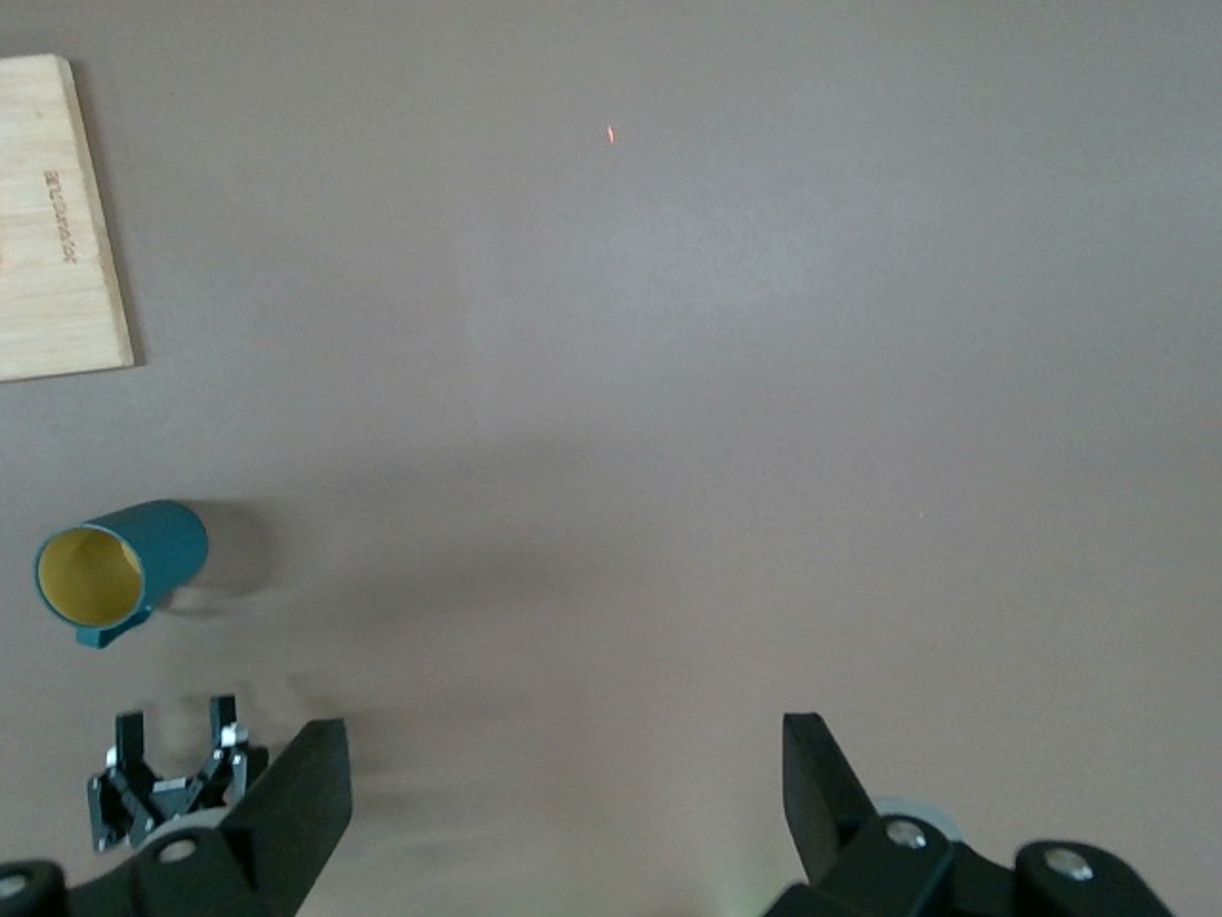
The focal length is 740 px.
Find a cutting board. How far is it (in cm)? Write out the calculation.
Position in the image: (62, 306)
Edges: (32, 58), (67, 371)
Apparent size = sqrt((67 - 32)**2 + (371 - 58)**2) = 315 px
True size ~ 23.9 cm
Distance = focal length * true size / apparent size = 740 * 23.9 / 315 = 56.1 cm
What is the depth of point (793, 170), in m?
0.592
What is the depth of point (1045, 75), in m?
0.584
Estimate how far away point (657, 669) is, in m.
0.651
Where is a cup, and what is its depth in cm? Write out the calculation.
Position in the image: (104, 572)
Edges: (95, 519), (152, 607)
Apparent size = sqrt((152 - 95)**2 + (607 - 519)**2) = 105 px
True size ~ 7.7 cm
Distance = focal length * true size / apparent size = 740 * 7.7 / 105 = 54.3 cm
